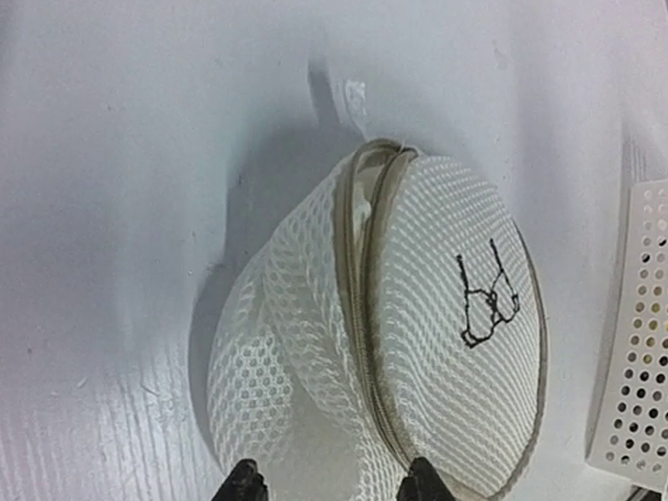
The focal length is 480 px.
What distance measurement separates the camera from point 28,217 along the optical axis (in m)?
0.14

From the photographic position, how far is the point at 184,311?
17.4 centimetres

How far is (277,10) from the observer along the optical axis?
193 mm

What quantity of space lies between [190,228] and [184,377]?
0.186 feet

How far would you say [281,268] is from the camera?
15.8 centimetres

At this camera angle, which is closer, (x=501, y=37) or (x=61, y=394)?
(x=61, y=394)

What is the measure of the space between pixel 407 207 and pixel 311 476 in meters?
0.10

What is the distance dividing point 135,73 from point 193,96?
0.080 ft

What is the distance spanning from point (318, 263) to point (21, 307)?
0.10 meters

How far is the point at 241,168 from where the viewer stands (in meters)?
0.19

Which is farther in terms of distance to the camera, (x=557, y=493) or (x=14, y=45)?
(x=557, y=493)

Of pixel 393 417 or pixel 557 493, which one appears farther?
pixel 557 493

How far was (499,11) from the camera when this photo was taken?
282 mm

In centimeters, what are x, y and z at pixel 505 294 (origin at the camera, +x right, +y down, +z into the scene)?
(7.9, 2.1, 21.2)

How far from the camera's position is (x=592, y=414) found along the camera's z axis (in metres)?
0.36

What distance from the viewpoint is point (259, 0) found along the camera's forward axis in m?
0.19

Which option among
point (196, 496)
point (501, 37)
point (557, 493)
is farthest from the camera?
point (557, 493)

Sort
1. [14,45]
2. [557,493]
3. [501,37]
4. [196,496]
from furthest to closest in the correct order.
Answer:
[557,493], [501,37], [196,496], [14,45]

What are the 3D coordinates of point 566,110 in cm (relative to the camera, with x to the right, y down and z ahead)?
(17.7, -10.6, 32.7)

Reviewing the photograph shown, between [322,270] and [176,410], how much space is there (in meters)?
0.08

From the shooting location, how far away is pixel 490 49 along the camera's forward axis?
27.4 centimetres

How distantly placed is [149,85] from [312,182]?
79 millimetres

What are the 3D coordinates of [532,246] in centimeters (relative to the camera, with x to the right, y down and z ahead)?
(13.0, -0.2, 29.7)
